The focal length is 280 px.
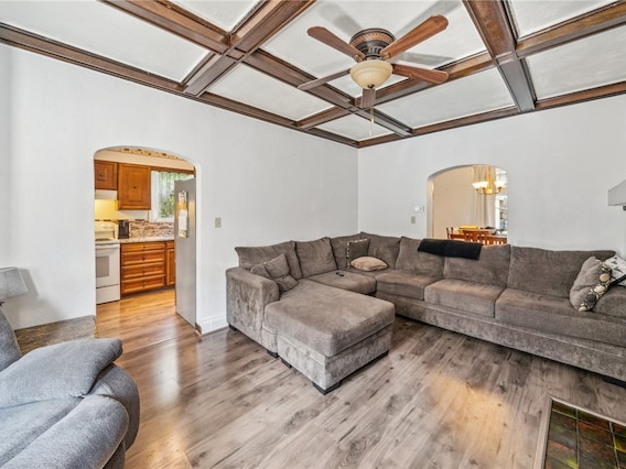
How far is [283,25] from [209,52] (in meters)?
0.78

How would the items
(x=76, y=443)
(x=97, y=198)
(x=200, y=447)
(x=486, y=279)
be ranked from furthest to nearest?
(x=97, y=198) → (x=486, y=279) → (x=200, y=447) → (x=76, y=443)

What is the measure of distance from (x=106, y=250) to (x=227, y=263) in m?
2.20

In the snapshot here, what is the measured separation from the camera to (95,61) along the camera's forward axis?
2.46m

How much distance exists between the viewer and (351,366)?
2354mm

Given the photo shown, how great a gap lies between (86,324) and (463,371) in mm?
3242

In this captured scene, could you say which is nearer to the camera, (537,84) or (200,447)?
(200,447)

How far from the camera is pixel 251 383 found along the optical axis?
2.36 metres

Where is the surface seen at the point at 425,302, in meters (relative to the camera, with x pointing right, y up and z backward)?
(1.39, -0.83, -3.38)

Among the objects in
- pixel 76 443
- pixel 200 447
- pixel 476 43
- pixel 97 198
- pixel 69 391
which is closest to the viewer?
pixel 76 443

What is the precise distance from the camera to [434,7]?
1.76 meters

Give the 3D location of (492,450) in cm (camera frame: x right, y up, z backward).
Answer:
(107, -129, -163)

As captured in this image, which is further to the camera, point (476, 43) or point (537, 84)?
point (537, 84)

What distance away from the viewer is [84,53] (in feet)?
7.80

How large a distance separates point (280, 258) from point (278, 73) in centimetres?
203

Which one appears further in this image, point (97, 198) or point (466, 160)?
point (97, 198)

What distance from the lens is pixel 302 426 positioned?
1868 millimetres

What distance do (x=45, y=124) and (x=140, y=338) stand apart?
7.30ft

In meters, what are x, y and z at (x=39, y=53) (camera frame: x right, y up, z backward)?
(-2.18, 1.45, -2.34)

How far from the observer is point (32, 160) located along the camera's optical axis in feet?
7.68

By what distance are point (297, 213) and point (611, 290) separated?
141 inches

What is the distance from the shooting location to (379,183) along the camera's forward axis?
16.7 ft

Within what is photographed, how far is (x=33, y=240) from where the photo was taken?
2364 millimetres
